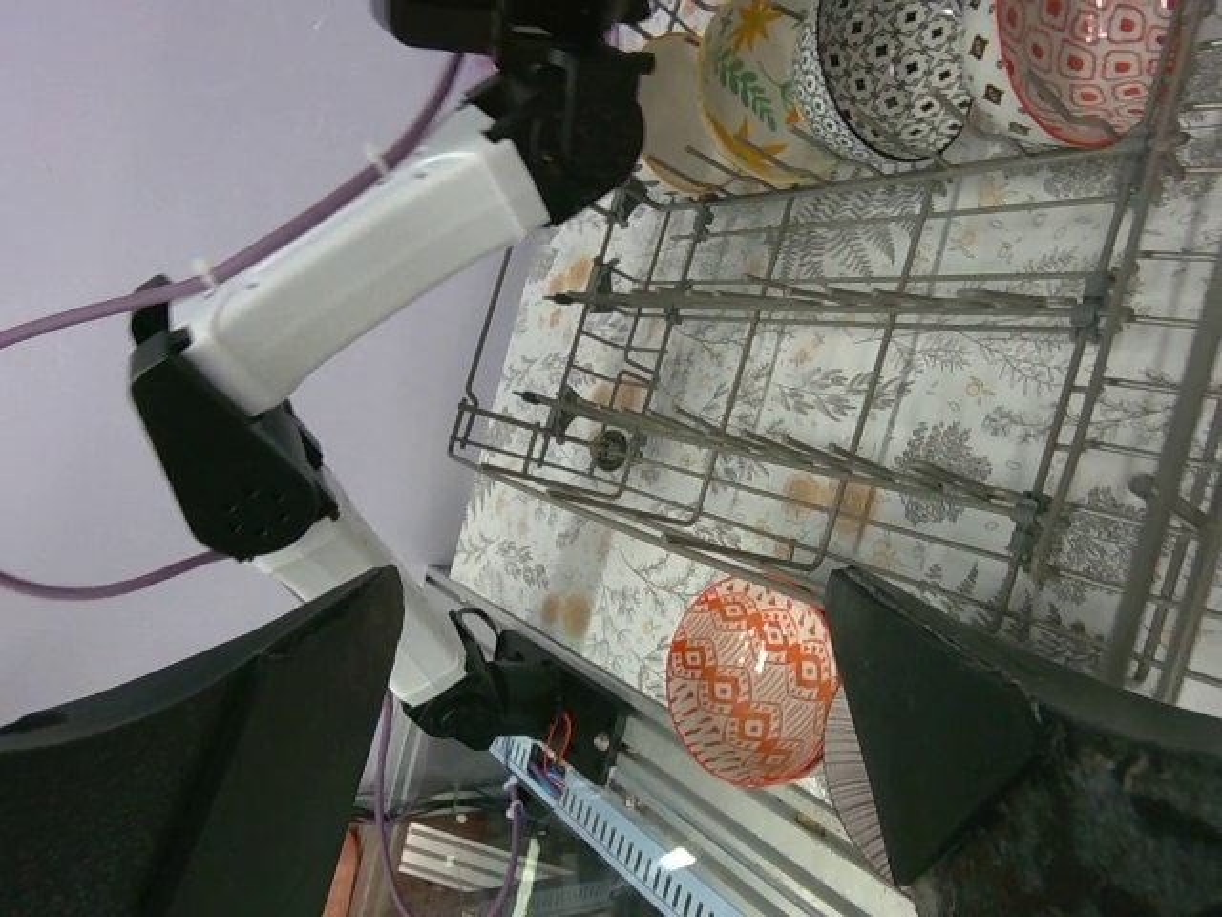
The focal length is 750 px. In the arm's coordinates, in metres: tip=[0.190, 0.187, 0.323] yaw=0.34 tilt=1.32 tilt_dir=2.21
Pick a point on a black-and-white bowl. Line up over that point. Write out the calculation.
Black-and-white bowl: at (875, 62)
Where the gripper would land: (1146, 641)
Gap right in the image ≈ -0.054 m
Gap up in the image ≈ 0.336 m
Image right, in the arm's axes = (cos(yaw), sin(yaw)) = (cos(0.34), sin(0.34)) = (0.943, 0.333)
Image up, in the arm's axes = (-sin(yaw), cos(yaw)) = (-0.333, 0.943)
Move = gap right · image right + gap up · image up = -0.054 · (0.943, 0.333) + 0.336 · (-0.333, 0.943) = (-0.163, 0.299) m
New position = tip + move = (0.190, 0.187) + (-0.163, 0.299) = (0.027, 0.486) m
Length of the move = √((-0.163)² + 0.299²) = 0.341 m
Lined up to begin with (within 0.02 m)? 0.341 ≥ 0.02, so no
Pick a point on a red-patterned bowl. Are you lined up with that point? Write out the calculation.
Red-patterned bowl: at (753, 679)
Where the gripper would land: (1146, 641)
Gap right in the image ≈ -0.210 m
Gap up in the image ≈ -0.012 m
Image right, in the arm's axes = (cos(yaw), sin(yaw)) = (cos(0.34), sin(0.34)) = (0.943, 0.333)
Image up, in the arm's axes = (-sin(yaw), cos(yaw)) = (-0.333, 0.943)
Move = gap right · image right + gap up · image up = -0.210 · (0.943, 0.333) + (-0.012) · (-0.333, 0.943) = (-0.194, -0.081) m
New position = tip + move = (0.190, 0.187) + (-0.194, -0.081) = (-0.004, 0.106) m
Length of the move = √((-0.194)² + (-0.081)²) = 0.210 m
Lined up (within 0.02 m)? 0.210 ≥ 0.02, so no
